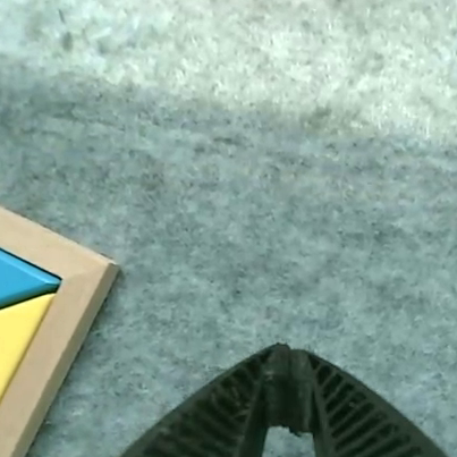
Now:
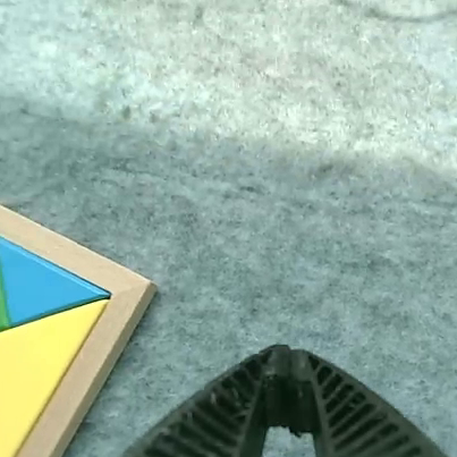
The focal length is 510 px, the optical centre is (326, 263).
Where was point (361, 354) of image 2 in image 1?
[366, 344]
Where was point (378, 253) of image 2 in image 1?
[387, 221]
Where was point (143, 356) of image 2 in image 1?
[107, 348]
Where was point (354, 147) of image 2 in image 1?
[358, 86]
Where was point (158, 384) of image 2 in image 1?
[127, 379]
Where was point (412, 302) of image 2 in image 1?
[428, 281]
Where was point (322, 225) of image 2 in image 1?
[319, 186]
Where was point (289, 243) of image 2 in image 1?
[278, 209]
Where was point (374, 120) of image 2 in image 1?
[384, 49]
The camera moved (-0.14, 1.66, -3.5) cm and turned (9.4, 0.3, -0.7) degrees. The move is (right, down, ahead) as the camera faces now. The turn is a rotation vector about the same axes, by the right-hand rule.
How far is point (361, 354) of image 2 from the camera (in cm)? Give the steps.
Match in image 1: (366, 344)
Lens distortion: small
With the camera's turn undone = (366, 344) rotated by (-9.4, -0.3, 0.7) degrees = (363, 433)
Parallax in y = 433 - 354 = 79 px
Pixels from centre = 433 - 263 = 170 px
Depth = (focal length * move down - pixels from centre * move ahead) / parallax = (510 * 1.66 - 170 * (-3.5)) / 79 = (846.6 - (-595)) / 79 = 1441.6 / 79 = 18.2 cm
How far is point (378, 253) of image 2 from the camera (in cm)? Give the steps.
Match in image 1: (387, 221)
Lens distortion: small
With the camera's turn undone = (387, 221) rotated by (-9.4, -0.3, 0.7) degrees = (384, 306)
Parallax in y = 306 - 253 = 53 px
Pixels from centre = 306 - 263 = 43 px
Depth = (focal length * move down - pixels from centre * move ahead) / parallax = (510 * 1.66 - 43 * (-3.5)) / 53 = (846.6 - (-150.5)) / 53 = 997.1 / 53 = 18.8 cm
